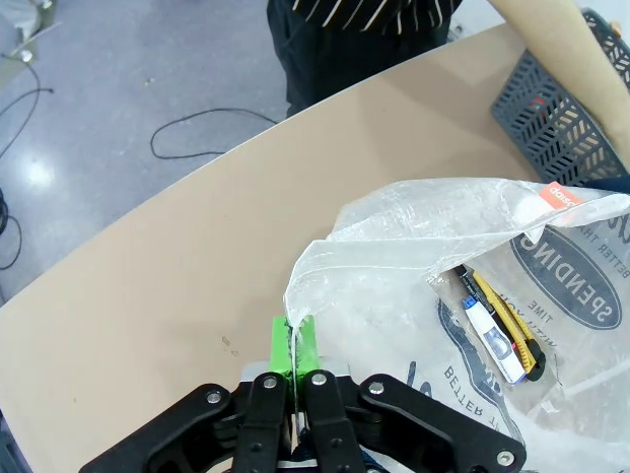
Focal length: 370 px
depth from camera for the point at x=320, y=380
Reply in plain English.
The camera is separated from the point at x=320, y=380 by 108 mm.
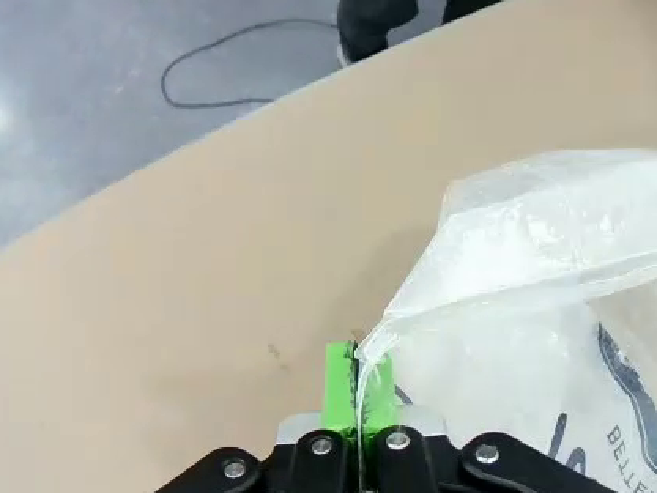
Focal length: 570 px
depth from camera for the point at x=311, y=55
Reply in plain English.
The camera is separated from the point at x=311, y=55 by 1462 mm.
